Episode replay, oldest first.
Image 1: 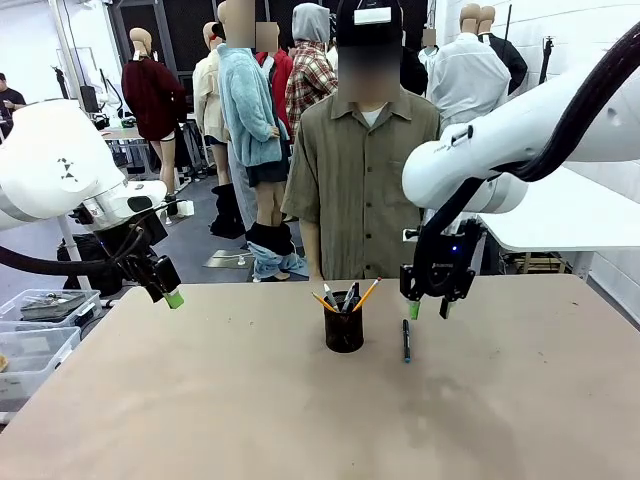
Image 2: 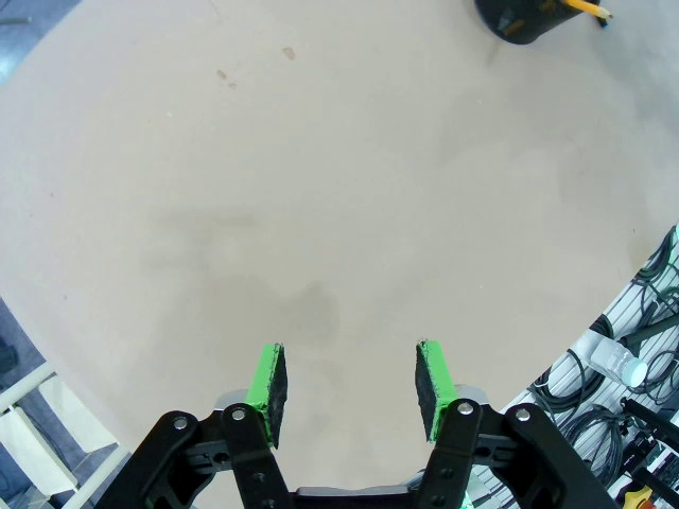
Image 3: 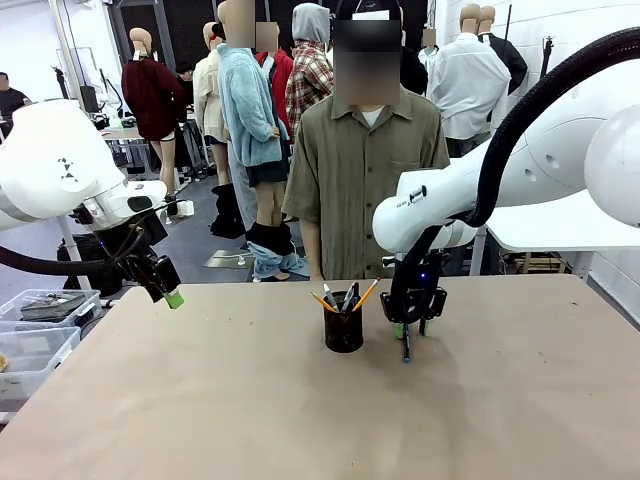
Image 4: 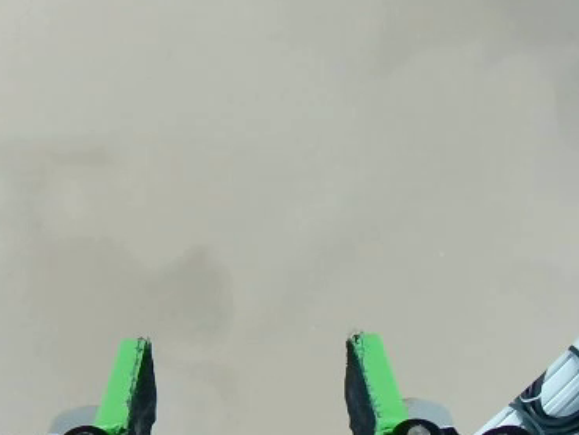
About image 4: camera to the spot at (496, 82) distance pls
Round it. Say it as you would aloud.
Thirteen inches.
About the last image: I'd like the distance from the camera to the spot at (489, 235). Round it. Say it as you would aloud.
Fourteen inches.
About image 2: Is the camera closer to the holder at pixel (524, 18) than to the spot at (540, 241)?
Yes.
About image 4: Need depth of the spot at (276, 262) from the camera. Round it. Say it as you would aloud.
Thirteen inches.
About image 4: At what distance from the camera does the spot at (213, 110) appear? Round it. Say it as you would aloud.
Twelve inches.
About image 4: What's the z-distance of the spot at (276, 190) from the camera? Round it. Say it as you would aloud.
Thirteen inches.
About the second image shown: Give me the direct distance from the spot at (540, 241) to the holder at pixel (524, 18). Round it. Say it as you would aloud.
Eight inches.
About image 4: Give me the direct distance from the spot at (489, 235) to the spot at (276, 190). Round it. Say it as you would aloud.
Six inches.
